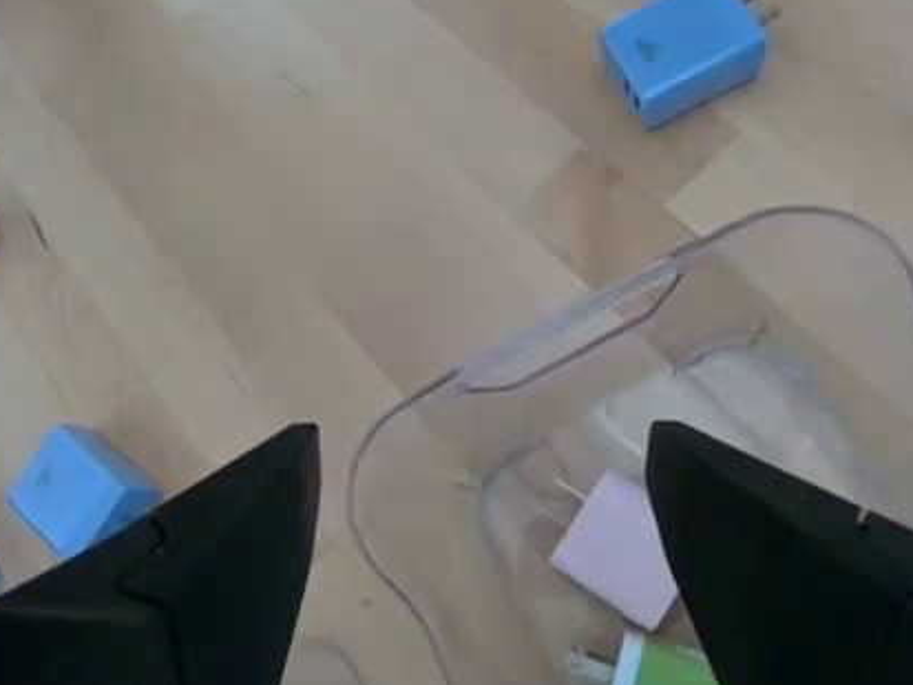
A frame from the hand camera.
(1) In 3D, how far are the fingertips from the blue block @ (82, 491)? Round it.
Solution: 0.29 m
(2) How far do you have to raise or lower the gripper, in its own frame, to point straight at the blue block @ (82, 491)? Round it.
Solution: 0.13 m down
